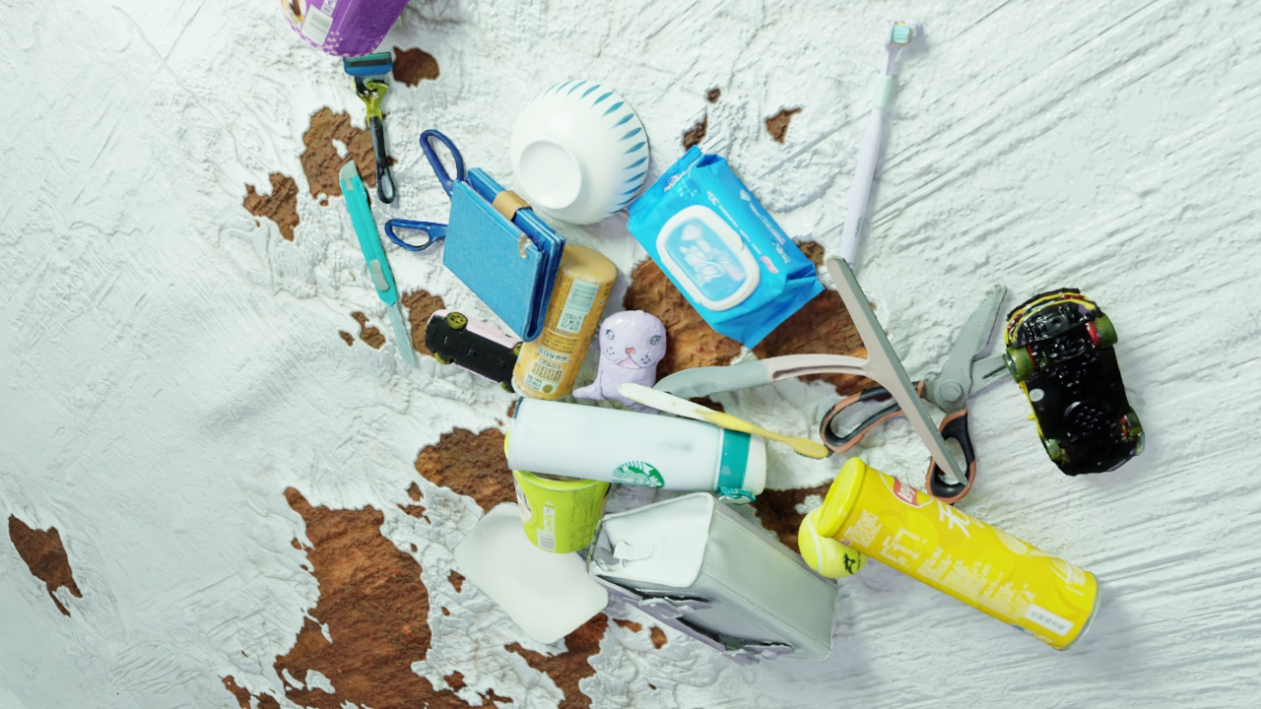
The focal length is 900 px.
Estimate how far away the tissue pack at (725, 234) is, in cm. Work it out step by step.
Opposite edges: (659, 176), (784, 321)
Actual span across the view ≈ 15.2 cm
Span in the image = √((784 − 659)² + (321 − 176)²) = 191 px
Distance from the camera = focal length × actual span ÷ span in the image = 900 × 15.2 ÷ 191 = 71.6 cm
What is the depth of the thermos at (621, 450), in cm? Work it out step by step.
Opposite edges: (510, 430), (767, 469)
Actual span across the view ≈ 23.0 cm
Span in the image = √((767 − 510)² + (469 − 430)²) = 260 px
Distance from the camera = focal length × actual span ÷ span in the image = 900 × 23.0 ÷ 260 = 79.6 cm
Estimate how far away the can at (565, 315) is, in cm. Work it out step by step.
Opposite edges: (594, 249), (535, 398)
Actual span across the view ≈ 14.4 cm
Span in the image = √((594 − 535)² + (398 − 249)²) = 160 px
Distance from the camera = focal length × actual span ÷ span in the image = 900 × 14.4 ÷ 160 = 81.0 cm
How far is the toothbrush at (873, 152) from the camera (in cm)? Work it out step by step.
Opposite edges: (906, 21), (842, 257)
Actual span across the view ≈ 17.6 cm
Span in the image = √((906 − 842)² + (257 − 21)²) = 245 px
Distance from the camera = focal length × actual span ÷ span in the image = 900 × 17.6 ÷ 245 = 64.7 cm
